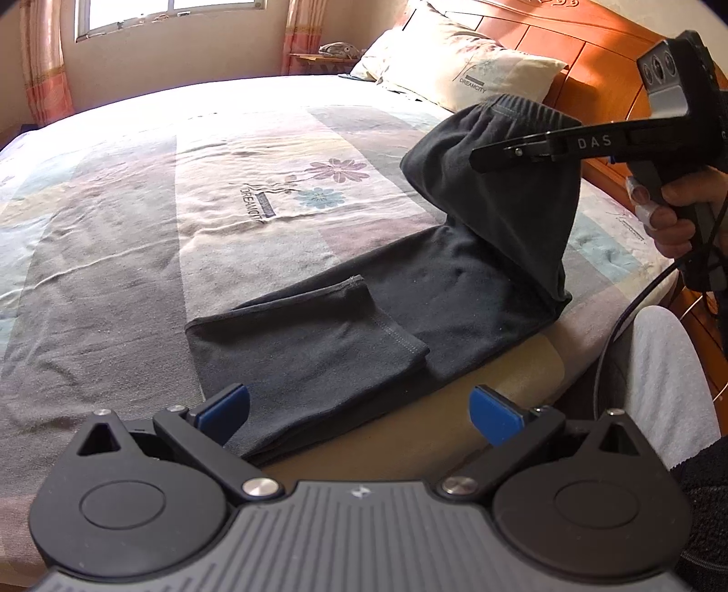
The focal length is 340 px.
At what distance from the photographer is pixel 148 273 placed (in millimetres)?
312

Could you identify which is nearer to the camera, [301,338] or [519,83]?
[301,338]

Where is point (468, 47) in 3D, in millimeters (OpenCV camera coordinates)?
(369, -890, 859)

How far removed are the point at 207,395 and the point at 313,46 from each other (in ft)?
8.383

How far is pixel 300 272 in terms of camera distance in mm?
349

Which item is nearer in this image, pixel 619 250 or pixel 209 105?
pixel 619 250

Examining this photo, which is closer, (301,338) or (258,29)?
(301,338)

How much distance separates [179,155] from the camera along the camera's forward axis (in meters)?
0.529

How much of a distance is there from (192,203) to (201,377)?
286mm

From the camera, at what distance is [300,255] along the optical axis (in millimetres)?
369

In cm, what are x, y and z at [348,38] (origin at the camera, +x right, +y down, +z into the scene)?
(-9.4, -207.0, 200.5)

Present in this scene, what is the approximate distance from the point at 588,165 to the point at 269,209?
0.959m

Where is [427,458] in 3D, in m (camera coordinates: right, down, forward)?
(0.051, 0.113, 0.236)

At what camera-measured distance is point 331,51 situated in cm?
155.8

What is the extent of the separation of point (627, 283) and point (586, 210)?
25.1 cm

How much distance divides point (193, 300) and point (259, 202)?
0.642ft

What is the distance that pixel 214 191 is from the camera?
0.445 m

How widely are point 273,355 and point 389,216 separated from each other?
27.5 centimetres

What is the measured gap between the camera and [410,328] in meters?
0.306

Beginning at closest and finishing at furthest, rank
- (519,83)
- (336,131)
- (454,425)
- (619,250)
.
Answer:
(454,425) → (619,250) → (336,131) → (519,83)

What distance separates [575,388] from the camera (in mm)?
360

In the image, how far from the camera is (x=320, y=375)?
26.0 cm

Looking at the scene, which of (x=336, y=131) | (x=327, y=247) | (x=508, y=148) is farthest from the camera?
(x=336, y=131)
